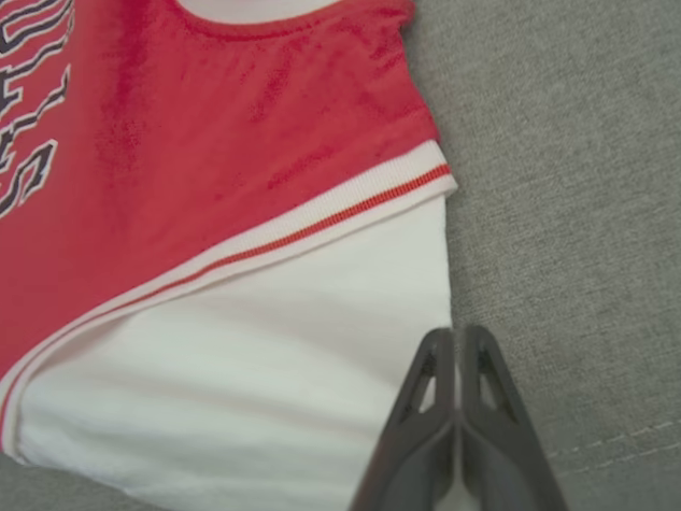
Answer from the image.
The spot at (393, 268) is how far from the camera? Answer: 6.1 inches
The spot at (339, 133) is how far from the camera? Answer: 6.7 inches
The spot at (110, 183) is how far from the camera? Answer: 8.2 inches
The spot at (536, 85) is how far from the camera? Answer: 5.9 inches
